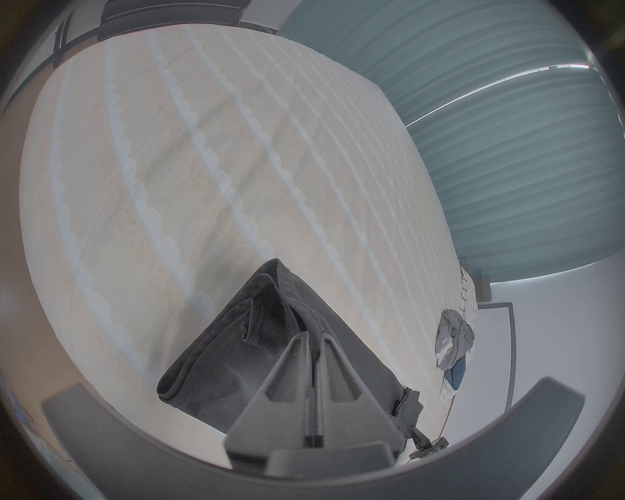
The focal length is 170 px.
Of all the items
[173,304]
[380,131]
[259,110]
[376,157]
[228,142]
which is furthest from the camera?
[380,131]

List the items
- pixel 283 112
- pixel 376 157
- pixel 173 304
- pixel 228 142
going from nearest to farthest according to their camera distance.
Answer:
pixel 173 304 < pixel 228 142 < pixel 283 112 < pixel 376 157

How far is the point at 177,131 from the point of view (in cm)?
12.4

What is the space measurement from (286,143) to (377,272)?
10.08 inches

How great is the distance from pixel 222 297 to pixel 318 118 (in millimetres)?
331

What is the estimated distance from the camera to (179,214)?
12.5 centimetres

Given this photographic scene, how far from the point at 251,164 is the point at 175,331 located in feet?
0.602

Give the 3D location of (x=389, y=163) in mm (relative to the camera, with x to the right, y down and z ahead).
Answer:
(231, -256, 437)

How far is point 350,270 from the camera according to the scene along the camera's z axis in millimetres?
245

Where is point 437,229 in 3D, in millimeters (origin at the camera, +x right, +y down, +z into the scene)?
(612, -103, 701)

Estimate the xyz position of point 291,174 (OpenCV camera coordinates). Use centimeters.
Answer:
(-2.5, -9.8, 20.8)

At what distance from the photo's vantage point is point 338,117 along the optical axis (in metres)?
0.319

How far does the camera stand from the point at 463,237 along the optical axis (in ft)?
4.022

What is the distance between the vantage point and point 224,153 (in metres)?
0.157

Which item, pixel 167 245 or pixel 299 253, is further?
pixel 299 253

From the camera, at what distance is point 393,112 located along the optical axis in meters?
0.762

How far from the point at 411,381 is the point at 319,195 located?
1.626ft

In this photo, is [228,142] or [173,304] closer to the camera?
[173,304]

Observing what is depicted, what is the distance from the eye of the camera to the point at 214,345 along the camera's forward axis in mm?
116

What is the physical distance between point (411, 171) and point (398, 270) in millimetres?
509

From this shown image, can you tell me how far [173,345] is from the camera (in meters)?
0.103

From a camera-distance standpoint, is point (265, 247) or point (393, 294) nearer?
point (265, 247)

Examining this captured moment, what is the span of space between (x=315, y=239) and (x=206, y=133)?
182 mm
